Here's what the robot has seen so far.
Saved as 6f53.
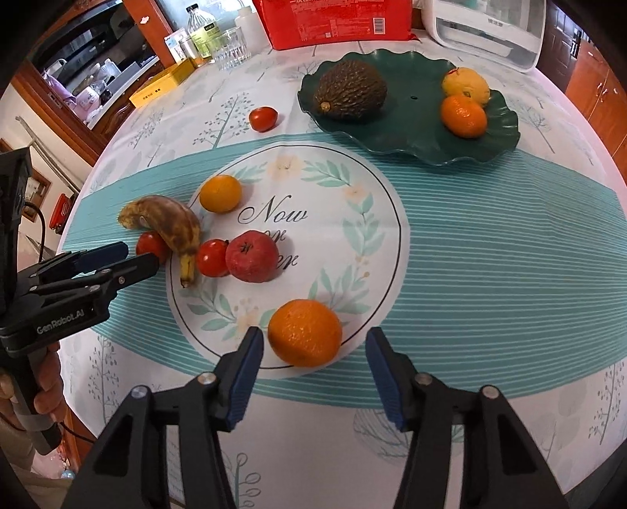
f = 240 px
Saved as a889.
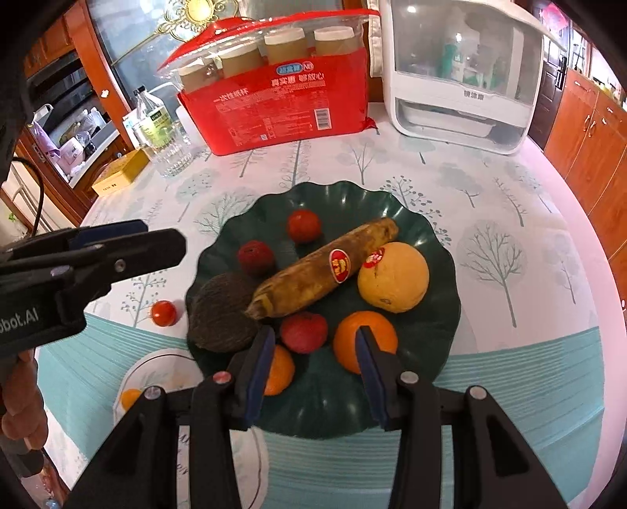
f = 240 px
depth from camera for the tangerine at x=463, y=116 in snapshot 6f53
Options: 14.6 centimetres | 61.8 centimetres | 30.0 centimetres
14.6 centimetres
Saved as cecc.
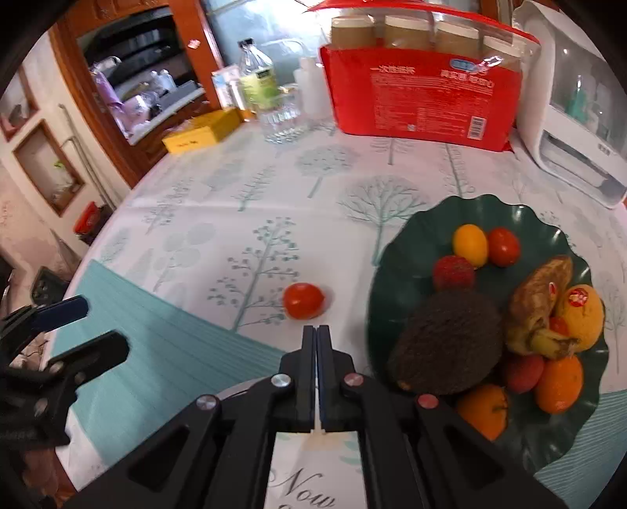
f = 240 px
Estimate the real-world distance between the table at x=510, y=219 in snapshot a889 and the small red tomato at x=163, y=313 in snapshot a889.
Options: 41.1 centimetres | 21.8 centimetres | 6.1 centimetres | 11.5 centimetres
41.1 centimetres
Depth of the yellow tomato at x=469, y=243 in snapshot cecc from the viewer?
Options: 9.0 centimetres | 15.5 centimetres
15.5 centimetres
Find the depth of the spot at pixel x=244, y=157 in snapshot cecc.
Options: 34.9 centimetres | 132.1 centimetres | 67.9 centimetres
34.9 centimetres
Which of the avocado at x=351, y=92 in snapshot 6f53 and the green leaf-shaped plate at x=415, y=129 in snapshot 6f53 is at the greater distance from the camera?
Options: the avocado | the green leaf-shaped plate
the green leaf-shaped plate
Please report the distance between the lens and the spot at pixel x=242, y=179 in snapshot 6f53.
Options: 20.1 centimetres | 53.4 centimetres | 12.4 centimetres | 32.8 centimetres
20.1 centimetres
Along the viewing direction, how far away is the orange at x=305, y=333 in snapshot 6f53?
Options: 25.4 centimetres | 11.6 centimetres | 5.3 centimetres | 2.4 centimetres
11.6 centimetres
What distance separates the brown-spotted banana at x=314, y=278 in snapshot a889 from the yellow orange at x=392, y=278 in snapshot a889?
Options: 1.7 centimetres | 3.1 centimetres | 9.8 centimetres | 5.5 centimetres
5.5 centimetres
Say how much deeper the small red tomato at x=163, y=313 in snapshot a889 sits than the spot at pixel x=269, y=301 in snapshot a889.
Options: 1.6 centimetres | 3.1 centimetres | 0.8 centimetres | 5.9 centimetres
5.9 centimetres
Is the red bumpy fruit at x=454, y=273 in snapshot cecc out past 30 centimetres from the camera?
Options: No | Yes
No
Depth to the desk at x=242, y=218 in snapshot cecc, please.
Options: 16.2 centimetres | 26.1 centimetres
26.1 centimetres
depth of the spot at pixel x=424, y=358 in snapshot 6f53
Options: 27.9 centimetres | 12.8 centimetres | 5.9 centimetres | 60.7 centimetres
12.8 centimetres
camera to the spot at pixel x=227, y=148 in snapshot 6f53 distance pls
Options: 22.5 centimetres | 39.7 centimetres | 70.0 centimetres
22.5 centimetres
